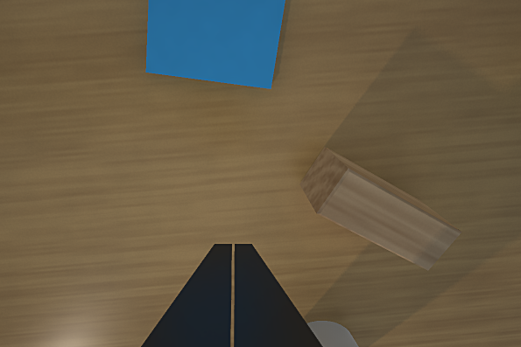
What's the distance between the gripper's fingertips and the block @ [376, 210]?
approx. 3.0 inches
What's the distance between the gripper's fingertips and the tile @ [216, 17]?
approx. 4.2 inches
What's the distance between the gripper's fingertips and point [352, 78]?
approx. 4.3 inches
